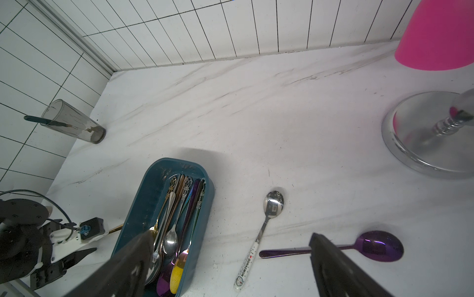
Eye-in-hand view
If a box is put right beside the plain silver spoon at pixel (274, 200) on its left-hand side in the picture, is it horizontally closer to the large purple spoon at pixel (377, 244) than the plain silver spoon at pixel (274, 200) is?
No
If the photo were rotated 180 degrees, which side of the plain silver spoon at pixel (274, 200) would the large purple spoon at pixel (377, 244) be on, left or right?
Left
